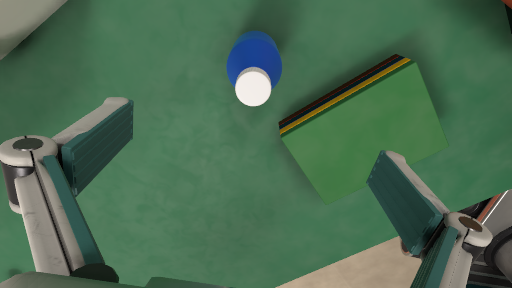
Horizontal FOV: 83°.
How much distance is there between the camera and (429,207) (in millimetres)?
126

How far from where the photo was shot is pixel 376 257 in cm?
165.1

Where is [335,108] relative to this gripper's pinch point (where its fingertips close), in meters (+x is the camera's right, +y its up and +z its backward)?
(0.096, 0.043, -0.183)

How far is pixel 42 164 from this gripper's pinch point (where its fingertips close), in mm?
104

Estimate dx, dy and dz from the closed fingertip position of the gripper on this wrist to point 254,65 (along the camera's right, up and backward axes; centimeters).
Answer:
(-0.2, 7.0, -8.7)

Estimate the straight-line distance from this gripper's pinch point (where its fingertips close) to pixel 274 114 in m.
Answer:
0.251

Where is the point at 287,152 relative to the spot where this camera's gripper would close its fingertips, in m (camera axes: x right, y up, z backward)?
(0.048, -0.013, -0.275)

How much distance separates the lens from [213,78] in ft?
1.298

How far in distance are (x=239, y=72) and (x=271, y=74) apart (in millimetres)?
31

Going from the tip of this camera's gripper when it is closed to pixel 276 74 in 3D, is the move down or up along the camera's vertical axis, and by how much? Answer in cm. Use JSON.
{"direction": "up", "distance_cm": 6.9}

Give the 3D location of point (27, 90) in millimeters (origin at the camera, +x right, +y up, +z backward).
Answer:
(-319, 75, -405)

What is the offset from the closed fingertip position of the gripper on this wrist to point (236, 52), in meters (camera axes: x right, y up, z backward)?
(-0.020, 0.090, -0.115)

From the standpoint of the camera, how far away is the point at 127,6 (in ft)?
1.168

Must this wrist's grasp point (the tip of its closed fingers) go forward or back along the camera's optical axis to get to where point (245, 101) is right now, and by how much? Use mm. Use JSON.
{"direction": "forward", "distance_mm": 71}

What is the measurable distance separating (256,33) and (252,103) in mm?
132

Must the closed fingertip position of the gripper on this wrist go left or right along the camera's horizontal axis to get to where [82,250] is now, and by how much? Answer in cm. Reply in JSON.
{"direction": "left", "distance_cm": 4.4}

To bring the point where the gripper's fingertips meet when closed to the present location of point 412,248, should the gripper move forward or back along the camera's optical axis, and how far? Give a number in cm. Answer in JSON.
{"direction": "back", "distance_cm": 4.1}

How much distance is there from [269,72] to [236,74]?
1.22 inches

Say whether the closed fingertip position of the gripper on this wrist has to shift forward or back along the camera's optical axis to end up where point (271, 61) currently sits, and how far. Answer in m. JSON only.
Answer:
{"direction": "forward", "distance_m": 0.107}

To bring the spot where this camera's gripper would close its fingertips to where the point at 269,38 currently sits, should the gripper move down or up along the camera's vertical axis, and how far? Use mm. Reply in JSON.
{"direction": "up", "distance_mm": 122}
